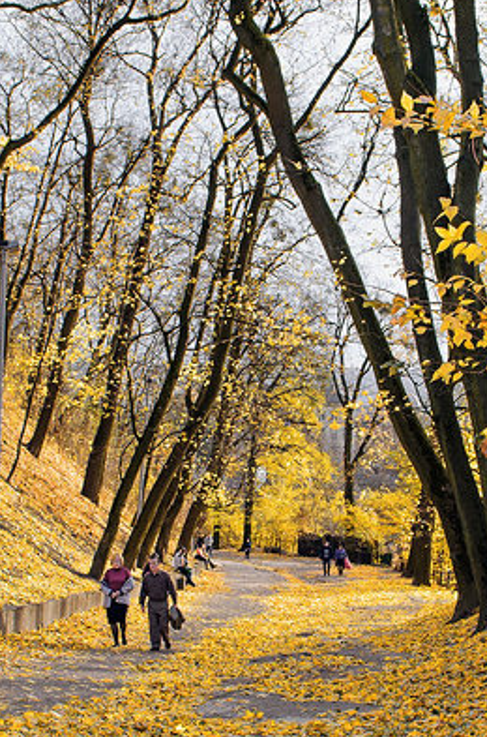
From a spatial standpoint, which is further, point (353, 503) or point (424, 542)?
point (353, 503)

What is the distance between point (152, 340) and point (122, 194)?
8807 mm

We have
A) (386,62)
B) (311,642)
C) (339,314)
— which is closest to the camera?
(386,62)

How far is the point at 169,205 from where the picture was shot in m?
23.3

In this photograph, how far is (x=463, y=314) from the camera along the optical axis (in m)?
3.81

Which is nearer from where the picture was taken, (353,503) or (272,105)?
(272,105)

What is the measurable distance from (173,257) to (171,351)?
251 centimetres

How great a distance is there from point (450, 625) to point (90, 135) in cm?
1422

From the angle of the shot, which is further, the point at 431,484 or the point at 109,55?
the point at 109,55

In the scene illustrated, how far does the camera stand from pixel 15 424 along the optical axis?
29.4m

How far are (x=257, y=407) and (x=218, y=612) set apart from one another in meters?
12.3

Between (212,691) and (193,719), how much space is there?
187 cm

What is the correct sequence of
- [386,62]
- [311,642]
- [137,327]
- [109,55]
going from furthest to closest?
[137,327]
[109,55]
[311,642]
[386,62]

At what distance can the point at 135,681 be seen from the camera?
11845 millimetres

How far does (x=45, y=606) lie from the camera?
16.5m

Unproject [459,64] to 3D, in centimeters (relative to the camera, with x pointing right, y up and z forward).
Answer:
(222, 311, 1047)

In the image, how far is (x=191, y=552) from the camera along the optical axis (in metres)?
41.3

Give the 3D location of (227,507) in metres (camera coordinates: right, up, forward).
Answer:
(-0.65, -5.78, 42.51)

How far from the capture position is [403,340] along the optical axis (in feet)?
34.8

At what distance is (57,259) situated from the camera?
2928 cm

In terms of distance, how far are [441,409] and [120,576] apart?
6044 mm

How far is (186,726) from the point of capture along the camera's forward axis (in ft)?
28.7

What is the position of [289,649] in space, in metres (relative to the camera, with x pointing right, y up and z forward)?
(0.67, -4.06, 14.69)
